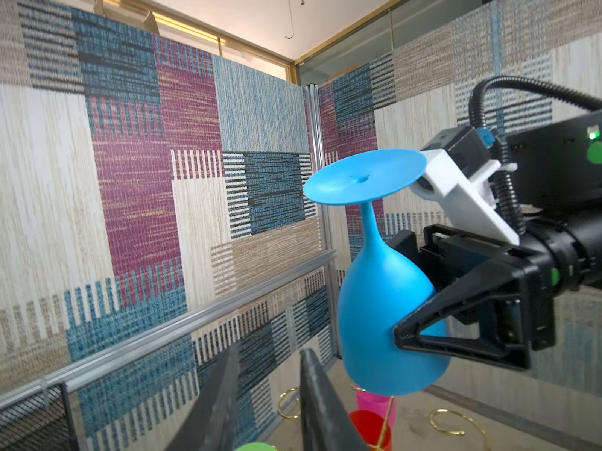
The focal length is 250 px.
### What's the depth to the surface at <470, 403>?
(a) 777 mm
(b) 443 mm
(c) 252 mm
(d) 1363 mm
(a) 777 mm

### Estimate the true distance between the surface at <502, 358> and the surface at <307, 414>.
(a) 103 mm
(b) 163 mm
(b) 163 mm

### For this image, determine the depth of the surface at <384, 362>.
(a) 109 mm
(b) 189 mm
(b) 189 mm

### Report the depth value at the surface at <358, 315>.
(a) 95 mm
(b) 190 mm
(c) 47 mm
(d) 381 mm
(b) 190 mm

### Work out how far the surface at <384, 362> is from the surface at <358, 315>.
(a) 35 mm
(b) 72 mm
(a) 35 mm

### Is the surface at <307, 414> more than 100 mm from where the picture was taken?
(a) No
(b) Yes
(a) No

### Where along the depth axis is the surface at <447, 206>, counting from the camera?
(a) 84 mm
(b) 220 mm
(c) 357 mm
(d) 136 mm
(b) 220 mm

